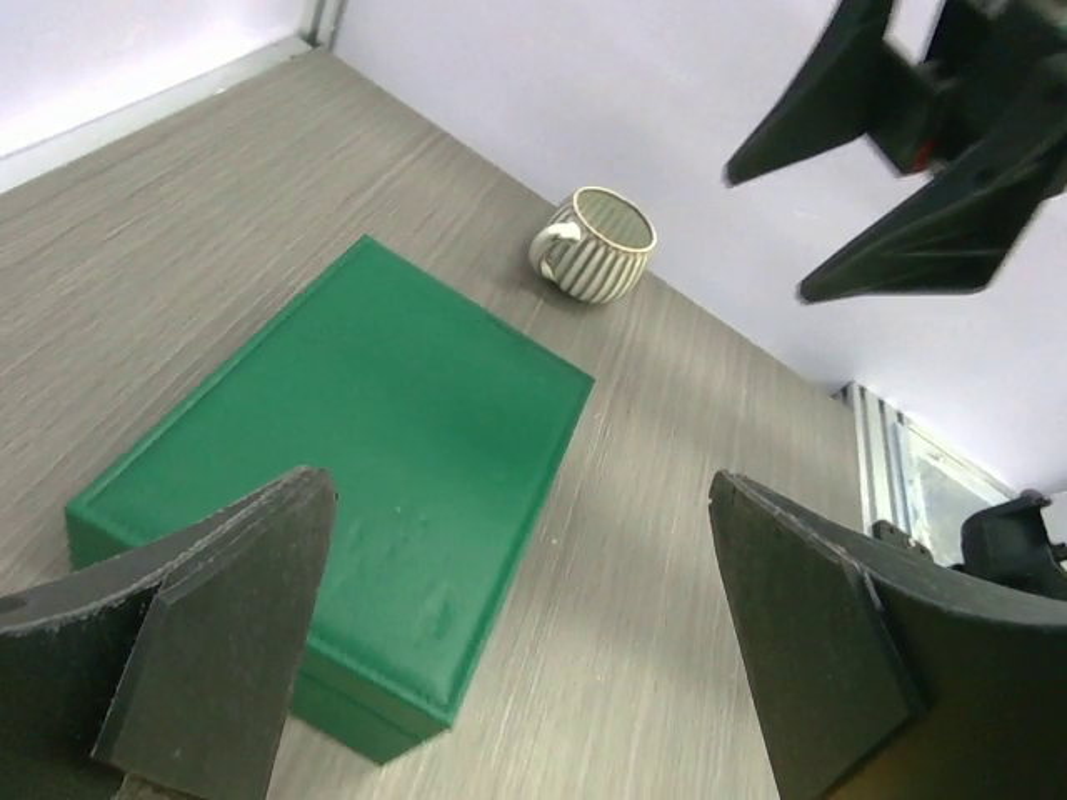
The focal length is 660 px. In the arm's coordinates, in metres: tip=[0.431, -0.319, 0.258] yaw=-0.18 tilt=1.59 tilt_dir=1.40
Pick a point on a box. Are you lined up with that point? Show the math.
Box: at (387, 382)
Going straight down, the gripper lands at: (341, 700)
Offset right in the picture ≈ -0.009 m, ignoring height (the point only appears right of the landing spot because of the viewpoint)
Offset up in the picture ≈ 0.150 m
Picture right, in the arm's axes = (cos(yaw), sin(yaw)) = (cos(-0.18), sin(-0.18)) = (0.984, -0.179)
Picture up, in the arm's axes = (-sin(yaw), cos(yaw)) = (0.179, 0.984)
Move = offset right * picture right + offset up * picture up = -0.009 * (0.984, -0.179) + 0.150 * (0.179, 0.984) = (0.018, 0.149) m
Goal = tip + move = (0.431, -0.319) + (0.018, 0.149) = (0.449, -0.170) m
Length of the move = sqrt(0.018^2 + 0.149^2) = 0.150 m
Lined up (within 0.02 m)? 0.150 >= 0.02, so no
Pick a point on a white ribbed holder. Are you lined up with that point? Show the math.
White ribbed holder: at (594, 249)
Going straight down, the gripper lands at: (341, 700)
Offset right in the picture ≈ 0.145 m
Offset up in the picture ≈ 0.382 m
Picture right, in the arm's axes = (cos(yaw), sin(yaw)) = (cos(-0.18), sin(-0.18)) = (0.984, -0.179)
Picture up, in the arm's axes = (-sin(yaw), cos(yaw)) = (0.179, 0.984)
Move = offset right * picture right + offset up * picture up = 0.145 * (0.984, -0.179) + 0.382 * (0.179, 0.984) = (0.211, 0.350) m
Goal = tip + move = (0.431, -0.319) + (0.211, 0.350) = (0.642, 0.031) m
Length of the move = sqrt(0.211^2 + 0.350^2) = 0.409 m
Lined up (within 0.02 m)? 0.409 >= 0.02, so no
